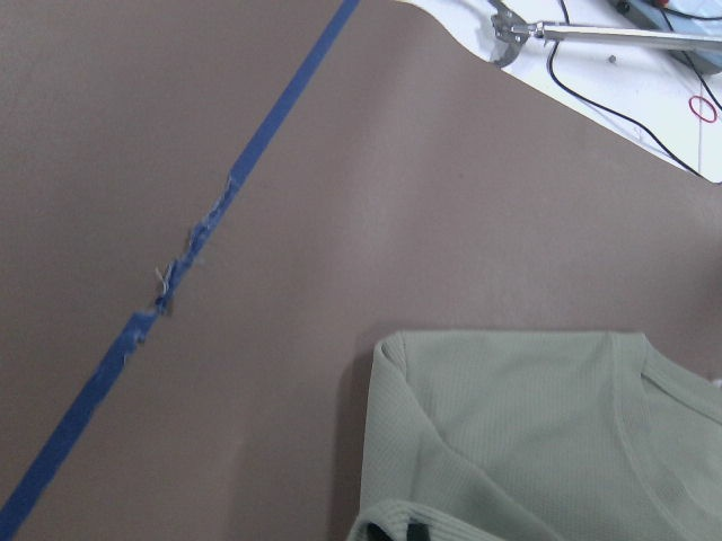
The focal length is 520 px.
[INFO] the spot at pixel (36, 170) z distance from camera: 10.3 inches.
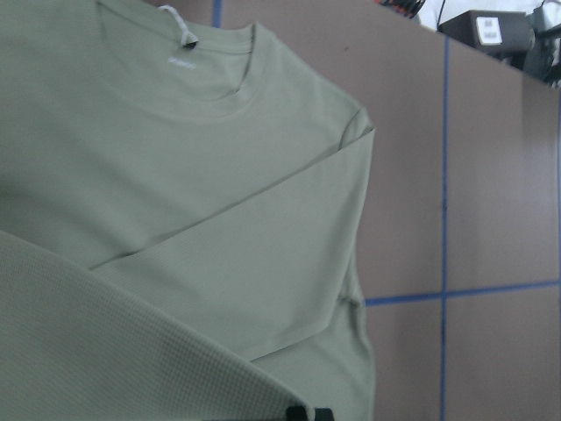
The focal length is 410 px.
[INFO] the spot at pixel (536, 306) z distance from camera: 31.2 inches.
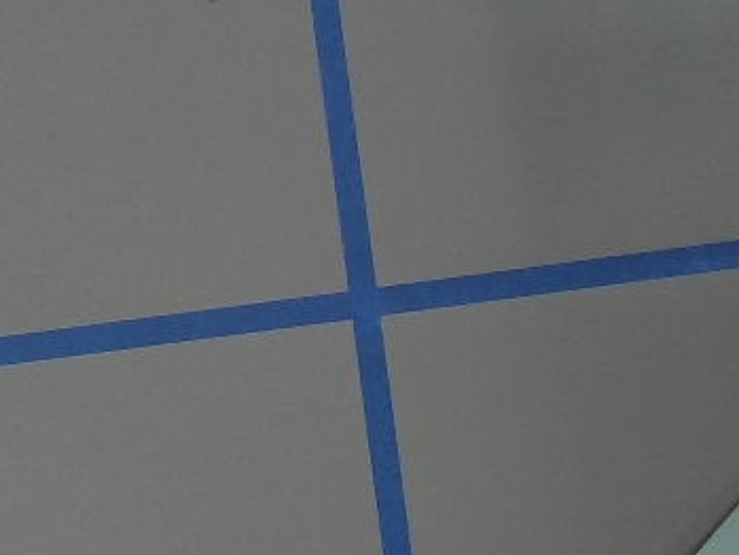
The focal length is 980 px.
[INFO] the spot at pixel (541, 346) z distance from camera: 13.6 inches.
